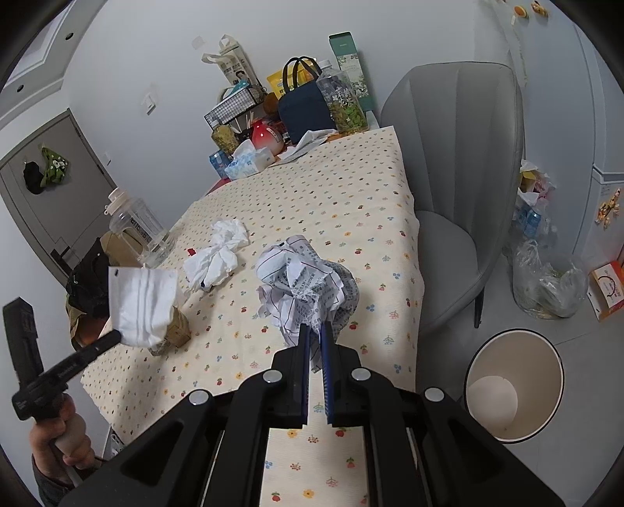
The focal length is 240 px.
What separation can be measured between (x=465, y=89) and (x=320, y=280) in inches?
24.00

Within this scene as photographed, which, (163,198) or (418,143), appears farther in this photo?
(163,198)

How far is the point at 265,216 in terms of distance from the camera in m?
0.413

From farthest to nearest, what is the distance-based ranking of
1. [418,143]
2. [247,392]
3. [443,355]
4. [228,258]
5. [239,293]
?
[443,355] → [418,143] → [228,258] → [239,293] → [247,392]

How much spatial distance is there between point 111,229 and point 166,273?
37.7 cm

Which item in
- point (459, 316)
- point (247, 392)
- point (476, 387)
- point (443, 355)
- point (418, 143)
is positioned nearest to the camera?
point (247, 392)

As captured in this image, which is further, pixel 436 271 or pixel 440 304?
pixel 436 271

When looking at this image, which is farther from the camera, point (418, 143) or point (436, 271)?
point (418, 143)

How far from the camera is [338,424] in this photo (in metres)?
0.066

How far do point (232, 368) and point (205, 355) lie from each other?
50 mm

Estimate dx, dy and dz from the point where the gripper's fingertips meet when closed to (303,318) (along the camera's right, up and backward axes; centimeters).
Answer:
(-0.6, 0.8, -0.5)

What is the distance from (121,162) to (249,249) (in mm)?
1745

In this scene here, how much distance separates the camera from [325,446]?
13.1cm

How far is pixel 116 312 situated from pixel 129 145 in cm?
161.6

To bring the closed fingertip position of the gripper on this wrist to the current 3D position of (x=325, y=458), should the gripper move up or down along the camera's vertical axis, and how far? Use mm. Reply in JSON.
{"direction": "down", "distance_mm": 93}

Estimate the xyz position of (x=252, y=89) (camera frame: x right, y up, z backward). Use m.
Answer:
(-0.245, 0.731, -0.764)

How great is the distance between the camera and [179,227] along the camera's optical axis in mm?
656

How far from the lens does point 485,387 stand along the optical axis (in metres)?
0.478

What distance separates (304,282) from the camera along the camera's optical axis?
5.44 inches

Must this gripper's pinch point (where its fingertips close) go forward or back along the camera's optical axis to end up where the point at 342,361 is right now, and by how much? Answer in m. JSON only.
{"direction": "back", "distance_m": 0.038}

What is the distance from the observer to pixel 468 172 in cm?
47.2

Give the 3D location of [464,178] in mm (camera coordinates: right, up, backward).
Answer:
(397, 233, -502)

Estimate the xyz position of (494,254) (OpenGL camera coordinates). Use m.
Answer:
(0.404, 0.029, -0.419)

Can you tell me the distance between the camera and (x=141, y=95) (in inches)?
33.60

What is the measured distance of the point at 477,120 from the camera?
36.6 cm

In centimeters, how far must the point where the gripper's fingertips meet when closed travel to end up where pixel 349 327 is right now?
7.4

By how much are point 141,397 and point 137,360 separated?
0.084 meters
